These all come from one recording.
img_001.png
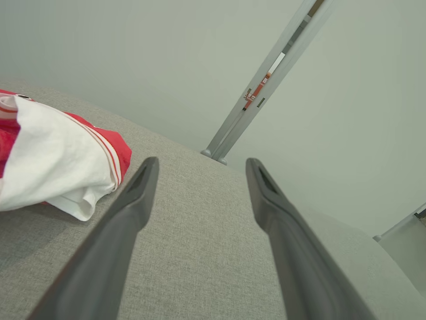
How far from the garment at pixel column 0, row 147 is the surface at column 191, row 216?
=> Roughly 21.9 cm in a straight line.
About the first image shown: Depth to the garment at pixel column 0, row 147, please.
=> I'd estimate 14.0 cm.
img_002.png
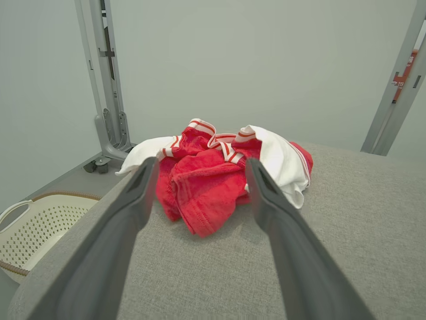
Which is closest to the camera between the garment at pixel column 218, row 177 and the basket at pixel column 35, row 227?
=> Going with the garment.
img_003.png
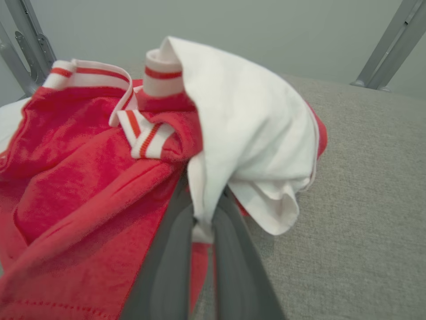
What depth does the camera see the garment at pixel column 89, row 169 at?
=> The garment at pixel column 89, row 169 sits about 10.7 cm away.
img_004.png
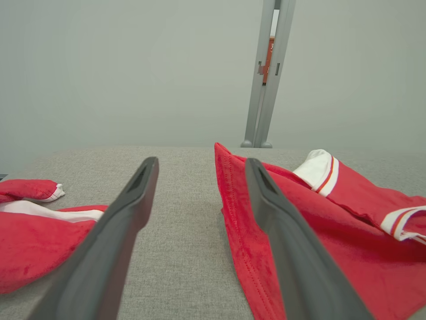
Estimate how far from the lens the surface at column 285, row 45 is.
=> Looks like 61.6 cm.
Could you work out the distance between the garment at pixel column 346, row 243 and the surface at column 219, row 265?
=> Estimated: 13.1 cm.
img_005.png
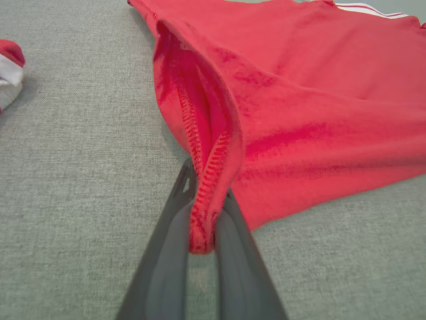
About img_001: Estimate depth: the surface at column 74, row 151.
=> 17.0 cm, roughly.
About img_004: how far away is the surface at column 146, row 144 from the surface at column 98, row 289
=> They're about 73.3 cm apart.
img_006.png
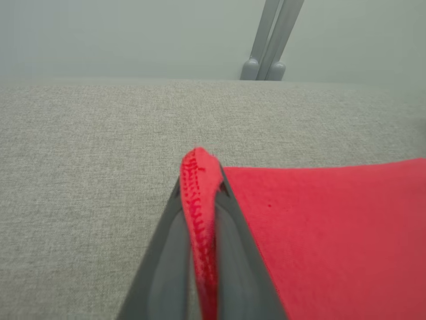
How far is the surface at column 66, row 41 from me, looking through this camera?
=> About 42.7 cm from the camera.
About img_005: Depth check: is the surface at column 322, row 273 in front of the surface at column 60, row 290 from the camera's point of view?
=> no
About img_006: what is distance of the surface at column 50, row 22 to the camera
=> Approximately 39.2 cm.
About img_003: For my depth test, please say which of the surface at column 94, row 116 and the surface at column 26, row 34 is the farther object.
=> The surface at column 26, row 34, it's more distant.
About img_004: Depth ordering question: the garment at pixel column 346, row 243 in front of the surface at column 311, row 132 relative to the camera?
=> yes
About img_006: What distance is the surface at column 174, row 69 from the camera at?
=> 52.2 cm or so.
